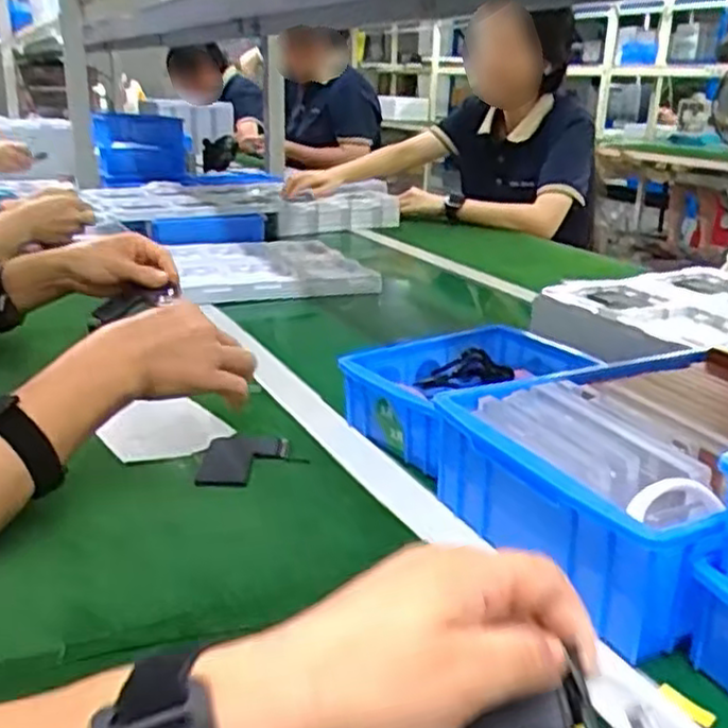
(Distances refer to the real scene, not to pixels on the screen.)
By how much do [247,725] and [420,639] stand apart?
0.055 metres

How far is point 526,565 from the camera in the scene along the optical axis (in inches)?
10.52

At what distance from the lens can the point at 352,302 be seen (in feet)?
3.748

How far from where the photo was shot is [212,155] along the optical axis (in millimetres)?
2199

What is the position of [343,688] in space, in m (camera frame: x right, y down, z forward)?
(-0.006, 0.093, 0.222)

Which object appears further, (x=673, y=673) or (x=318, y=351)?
(x=318, y=351)

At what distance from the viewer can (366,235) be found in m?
1.652

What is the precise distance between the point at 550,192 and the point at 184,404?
1.182 metres

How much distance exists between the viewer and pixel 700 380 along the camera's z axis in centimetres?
60.9

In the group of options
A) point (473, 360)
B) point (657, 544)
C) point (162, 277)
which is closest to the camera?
point (657, 544)

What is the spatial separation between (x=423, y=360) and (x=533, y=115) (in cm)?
117.3

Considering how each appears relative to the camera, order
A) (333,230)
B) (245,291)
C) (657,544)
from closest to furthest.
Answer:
(657,544) → (245,291) → (333,230)

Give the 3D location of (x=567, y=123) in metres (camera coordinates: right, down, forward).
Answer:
(0.444, -0.525, 1.687)

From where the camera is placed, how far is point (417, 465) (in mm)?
616

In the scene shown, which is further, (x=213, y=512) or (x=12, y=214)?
(x=12, y=214)

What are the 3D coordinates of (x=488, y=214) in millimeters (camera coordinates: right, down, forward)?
(271, -324, 1677)

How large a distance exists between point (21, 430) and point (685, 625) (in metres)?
0.396

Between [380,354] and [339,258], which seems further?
[339,258]

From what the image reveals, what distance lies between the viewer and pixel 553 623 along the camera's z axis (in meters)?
0.270

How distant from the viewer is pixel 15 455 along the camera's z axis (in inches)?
18.30

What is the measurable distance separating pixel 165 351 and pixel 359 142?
2408 millimetres

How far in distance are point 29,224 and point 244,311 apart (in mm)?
377

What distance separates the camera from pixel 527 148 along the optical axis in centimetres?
182.8
